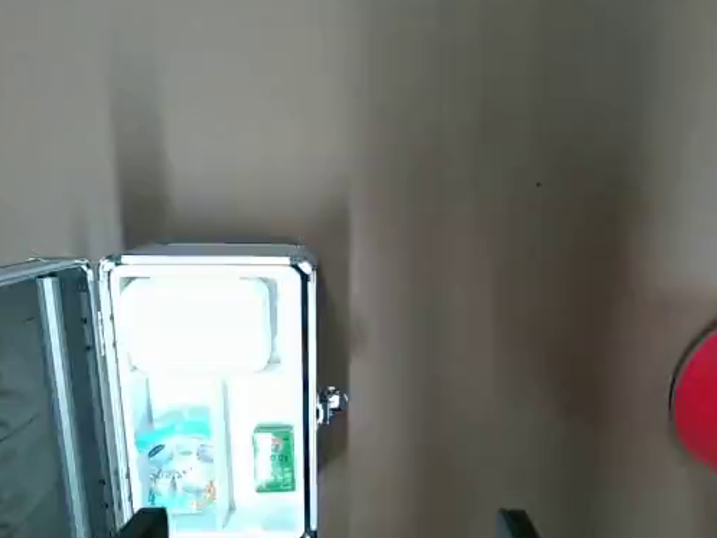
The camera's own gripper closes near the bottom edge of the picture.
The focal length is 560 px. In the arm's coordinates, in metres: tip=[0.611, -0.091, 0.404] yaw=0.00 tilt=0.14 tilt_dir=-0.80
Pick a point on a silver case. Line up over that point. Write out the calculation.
Silver case: pixel (205, 394)
Where the gripper would land: (323, 294)
Gap right in the image ≈ -0.103 m
Gap up in the image ≈ -0.069 m
Image right, in the arm's axes = (cos(yaw), sin(yaw)) = (cos(0.00), sin(0.00)) = (1.000, 0.000)
Image up, in the arm's axes = (-sin(yaw), cos(yaw)) = (0.000, 1.000)
Move = gap right × image right + gap up × image up = -0.103 × (1.000, 0.000) + (-0.069) × (0.000, 1.000) = (-0.103, -0.069) m
New position = tip + move = (0.611, -0.091) + (-0.103, -0.069) = (0.508, -0.160) m
Length of the move = √((-0.103)² + (-0.069)²) = 0.124 m
Already lined up (within 0.02 m)? 0.124 ≥ 0.02, so no
